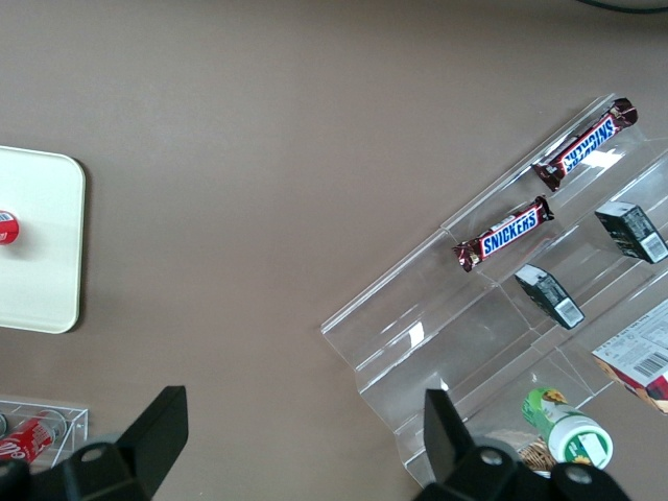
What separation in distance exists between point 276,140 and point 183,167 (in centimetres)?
13.9

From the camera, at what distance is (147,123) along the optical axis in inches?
23.02

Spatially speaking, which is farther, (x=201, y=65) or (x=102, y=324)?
(x=102, y=324)

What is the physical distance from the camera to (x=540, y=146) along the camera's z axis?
58.1 centimetres

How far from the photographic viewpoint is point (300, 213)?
59.8cm

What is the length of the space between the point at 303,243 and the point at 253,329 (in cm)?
15.0

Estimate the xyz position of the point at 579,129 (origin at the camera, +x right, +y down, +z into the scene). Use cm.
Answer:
(32.3, -15.9, 56.3)

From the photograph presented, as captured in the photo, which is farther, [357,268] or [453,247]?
[357,268]

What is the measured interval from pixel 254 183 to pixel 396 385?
36.2 centimetres

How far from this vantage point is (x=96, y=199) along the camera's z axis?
600 mm

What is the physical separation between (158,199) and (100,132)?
0.121m

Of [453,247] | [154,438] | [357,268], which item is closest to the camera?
[154,438]

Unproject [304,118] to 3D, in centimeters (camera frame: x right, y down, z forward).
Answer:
(-5.1, -18.1, 57.9)

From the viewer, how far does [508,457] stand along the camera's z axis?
3.79 inches

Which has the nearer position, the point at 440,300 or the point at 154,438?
the point at 154,438

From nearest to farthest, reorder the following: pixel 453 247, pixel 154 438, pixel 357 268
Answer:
pixel 154 438
pixel 453 247
pixel 357 268

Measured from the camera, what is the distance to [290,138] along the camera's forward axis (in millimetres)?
583

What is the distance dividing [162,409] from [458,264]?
20.69 inches

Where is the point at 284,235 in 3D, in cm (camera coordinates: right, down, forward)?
(-8.1, -1.7, 60.2)

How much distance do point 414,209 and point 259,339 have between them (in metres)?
0.301

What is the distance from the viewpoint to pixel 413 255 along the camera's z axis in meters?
0.594

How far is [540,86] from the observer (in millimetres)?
573

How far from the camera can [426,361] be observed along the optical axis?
615 millimetres
